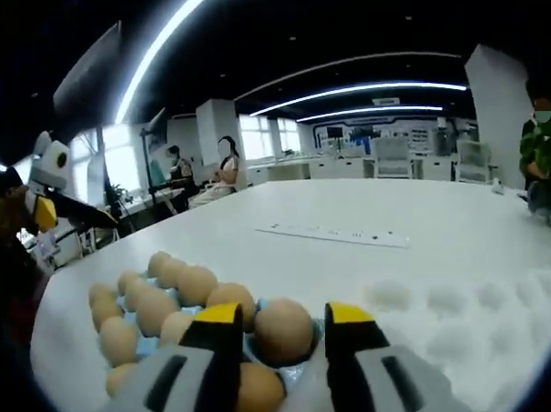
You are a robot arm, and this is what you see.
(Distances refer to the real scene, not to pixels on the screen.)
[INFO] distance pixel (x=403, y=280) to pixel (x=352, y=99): 667 cm
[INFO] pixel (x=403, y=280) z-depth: 17 cm
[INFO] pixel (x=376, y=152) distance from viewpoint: 204 cm
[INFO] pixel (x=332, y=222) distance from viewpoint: 37 cm
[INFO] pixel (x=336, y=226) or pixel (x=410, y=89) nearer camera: pixel (x=336, y=226)
